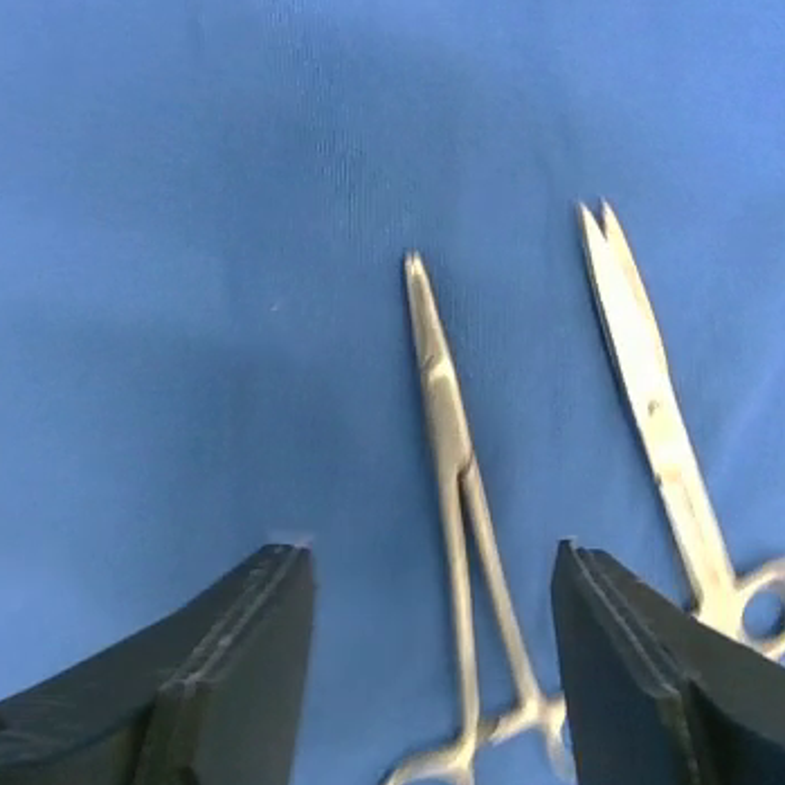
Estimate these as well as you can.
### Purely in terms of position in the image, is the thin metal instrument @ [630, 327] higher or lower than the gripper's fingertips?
higher

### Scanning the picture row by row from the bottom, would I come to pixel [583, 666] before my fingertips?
yes

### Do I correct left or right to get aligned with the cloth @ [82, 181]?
left

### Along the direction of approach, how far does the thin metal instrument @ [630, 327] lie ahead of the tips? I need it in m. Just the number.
0.056

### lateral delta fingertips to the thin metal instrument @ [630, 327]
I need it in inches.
right by 1.7

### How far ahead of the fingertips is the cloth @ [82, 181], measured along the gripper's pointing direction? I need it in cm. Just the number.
4.0

